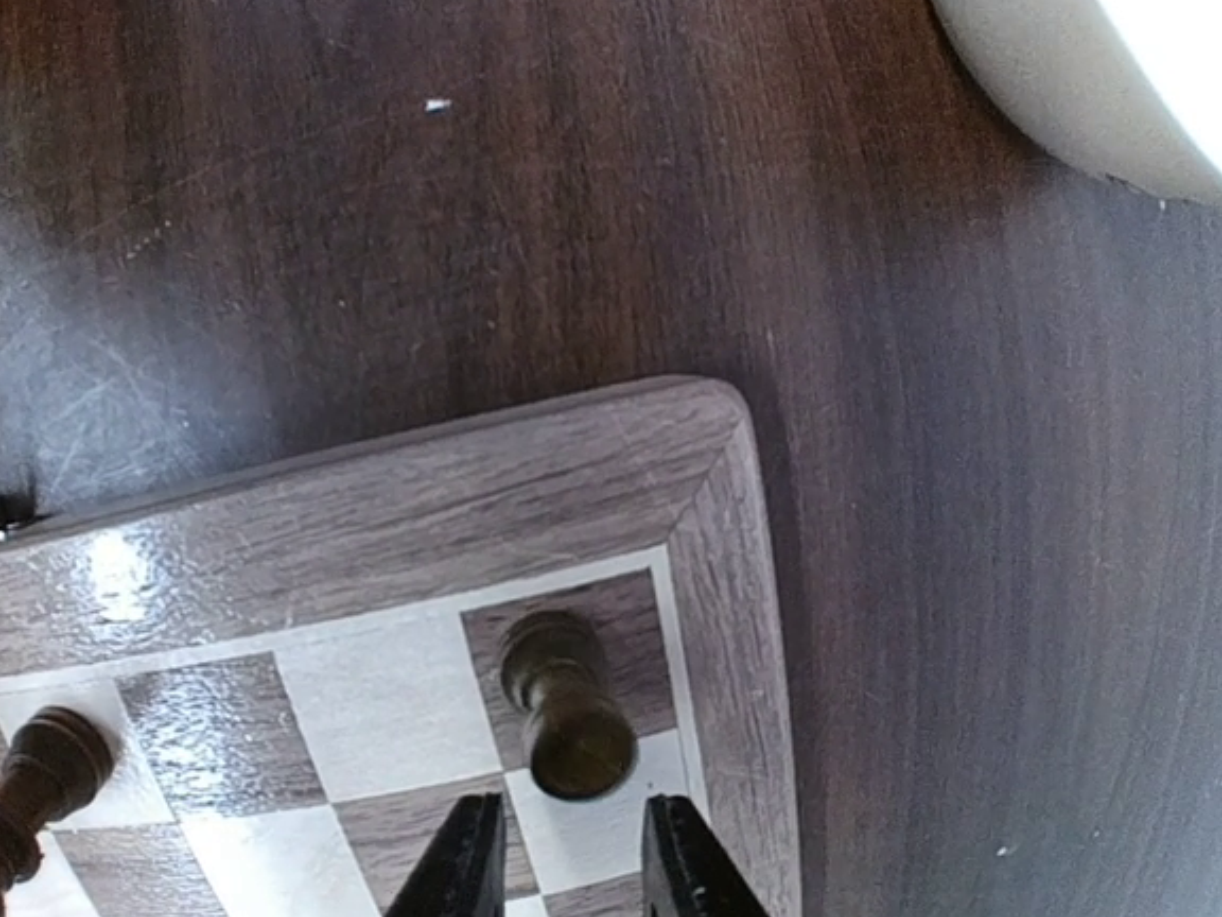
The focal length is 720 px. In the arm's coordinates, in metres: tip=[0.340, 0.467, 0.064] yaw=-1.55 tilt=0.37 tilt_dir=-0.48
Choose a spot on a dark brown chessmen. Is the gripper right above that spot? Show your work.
Dark brown chessmen: at (554, 673)
Spot straight below the gripper: (550, 760)
Offset right in the image ≈ -0.003 m
Offset up in the image ≈ 0.023 m
Image right, in the arm's axes = (cos(yaw), sin(yaw)) = (cos(-1.55), sin(-1.55)) = (0.021, -1.000)
Image up, in the arm's axes = (-sin(yaw), cos(yaw)) = (1.000, 0.021)
Move = offset right · image right + offset up · image up = -0.003 · (0.021, -1.000) + 0.023 · (1.000, 0.021) = (0.023, 0.003) m
New position = tip + move = (0.340, 0.467) + (0.023, 0.003) = (0.363, 0.470) m
Distance to move = √(0.023² + 0.003²) = 0.023 m
Lined up (within 0.02 m)? 0.023 ≥ 0.02, so no
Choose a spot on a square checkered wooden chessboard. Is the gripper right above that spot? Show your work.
Square checkered wooden chessboard: at (293, 765)
Spot straight below the gripper: (550, 760)
Offset right in the image ≈ -0.044 m
Offset up in the image ≈ 0.001 m
Image right, in the arm's axes = (cos(yaw), sin(yaw)) = (cos(-1.55), sin(-1.55)) = (0.021, -1.000)
Image up, in the arm's axes = (-sin(yaw), cos(yaw)) = (1.000, 0.021)
Move = offset right · image right + offset up · image up = -0.044 · (0.021, -1.000) + 0.001 · (1.000, 0.021) = (0.000, 0.044) m
New position = tip + move = (0.340, 0.467) + (0.000, 0.044) = (0.340, 0.511) m
Distance to move = √(0.000² + 0.044²) = 0.044 m
Lined up (within 0.02 m)? 0.044 ≥ 0.02, so no
